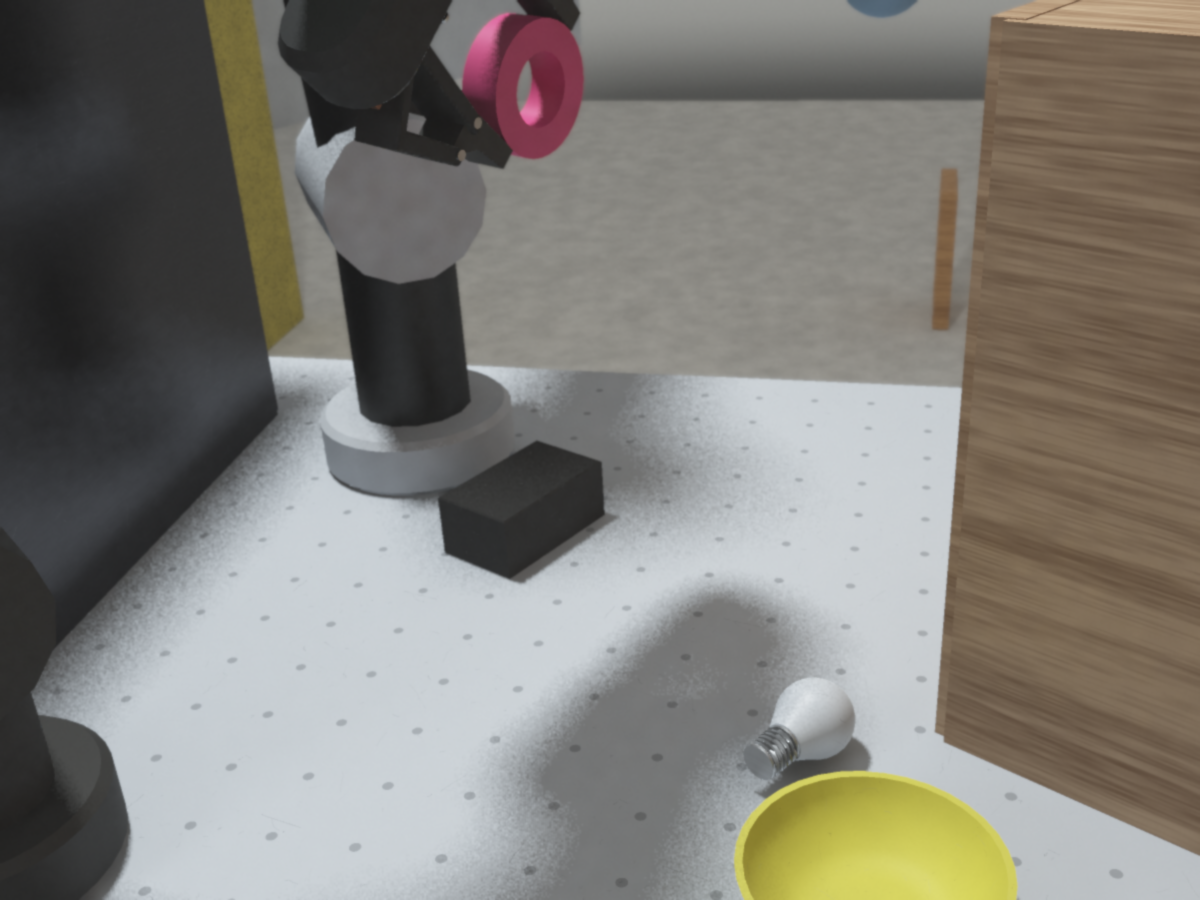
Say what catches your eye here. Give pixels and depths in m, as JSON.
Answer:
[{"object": "bulb", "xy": [802, 727], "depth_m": 0.541}, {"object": "box", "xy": [522, 508], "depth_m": 0.692}]

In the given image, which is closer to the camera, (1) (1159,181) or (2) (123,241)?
(1) (1159,181)

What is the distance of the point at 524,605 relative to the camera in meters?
0.68

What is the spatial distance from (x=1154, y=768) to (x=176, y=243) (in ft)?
1.87

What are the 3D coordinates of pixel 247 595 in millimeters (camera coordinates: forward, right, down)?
(698, -185, 76)

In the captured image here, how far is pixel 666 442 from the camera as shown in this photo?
0.83m

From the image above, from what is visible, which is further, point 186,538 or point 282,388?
point 282,388

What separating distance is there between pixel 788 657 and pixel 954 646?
101 mm

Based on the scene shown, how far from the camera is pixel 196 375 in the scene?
2.581ft

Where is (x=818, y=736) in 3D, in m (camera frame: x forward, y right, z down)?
(0.541, 0.089, 0.117)

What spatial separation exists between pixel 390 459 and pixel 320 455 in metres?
0.09

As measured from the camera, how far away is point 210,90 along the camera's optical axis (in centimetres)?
78.7

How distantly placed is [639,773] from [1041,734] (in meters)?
0.16

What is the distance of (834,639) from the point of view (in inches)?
25.03

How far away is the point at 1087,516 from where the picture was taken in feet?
1.57

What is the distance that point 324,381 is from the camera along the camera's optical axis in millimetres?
941

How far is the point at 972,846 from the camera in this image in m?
0.48

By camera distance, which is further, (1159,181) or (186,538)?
(186,538)
